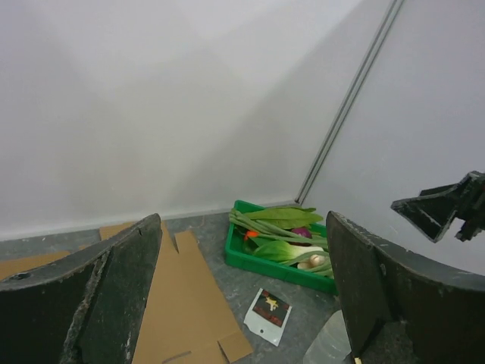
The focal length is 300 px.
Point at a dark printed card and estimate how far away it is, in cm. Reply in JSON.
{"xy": [270, 307], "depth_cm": 74.7}
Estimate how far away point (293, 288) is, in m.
0.82
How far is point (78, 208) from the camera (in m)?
0.76
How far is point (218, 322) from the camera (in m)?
0.67
